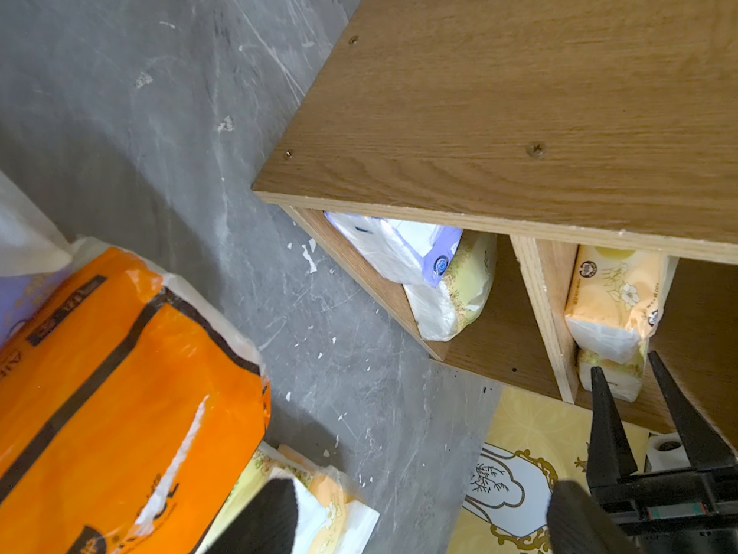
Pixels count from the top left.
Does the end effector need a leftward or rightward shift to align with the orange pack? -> left
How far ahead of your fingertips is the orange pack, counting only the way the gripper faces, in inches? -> approximately 0.2 inches
